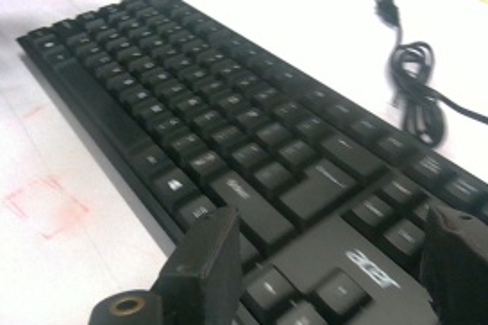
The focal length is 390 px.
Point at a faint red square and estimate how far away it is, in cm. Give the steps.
Location: (42, 202)
Endpoints: (29, 224), (63, 187)
Apparent span = √((63 - 29)² + (224 - 187)²) = 50 px
Physical span ≈ 2.5 cm
Depth = focal length · physical span / apparent span = 390 · 2.5 / 50 = 19.5 cm
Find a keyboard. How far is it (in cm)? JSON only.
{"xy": [220, 131], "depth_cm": 20.6}
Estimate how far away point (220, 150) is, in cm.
19.9
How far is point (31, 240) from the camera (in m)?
0.187
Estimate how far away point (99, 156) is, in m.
0.226
